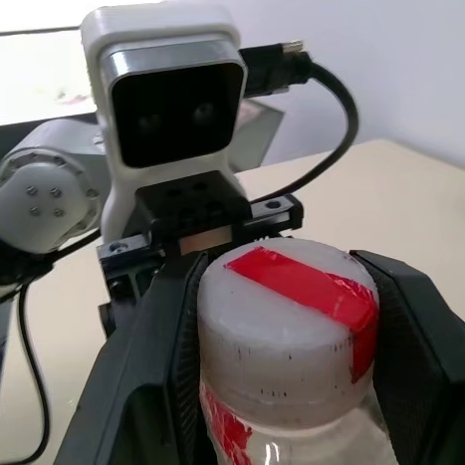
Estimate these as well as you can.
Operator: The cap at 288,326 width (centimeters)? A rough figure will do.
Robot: 3 centimeters.
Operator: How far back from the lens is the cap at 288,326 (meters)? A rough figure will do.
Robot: 0.07 meters.
